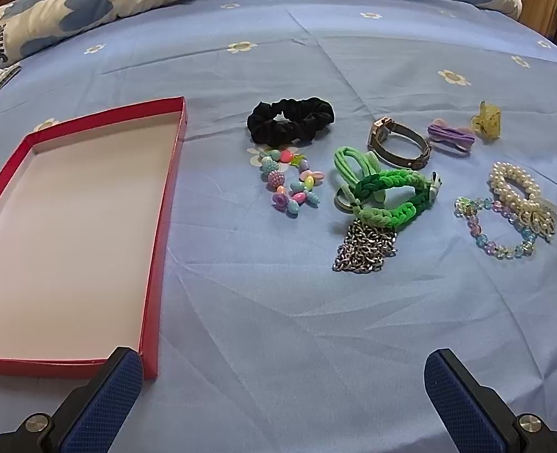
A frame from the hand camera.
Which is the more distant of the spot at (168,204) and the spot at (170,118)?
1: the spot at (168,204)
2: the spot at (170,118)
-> 2: the spot at (170,118)
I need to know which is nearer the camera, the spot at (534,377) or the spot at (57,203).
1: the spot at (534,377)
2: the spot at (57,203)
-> 1: the spot at (534,377)
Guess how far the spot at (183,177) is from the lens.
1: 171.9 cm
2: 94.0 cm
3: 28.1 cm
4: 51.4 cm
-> 3: 28.1 cm
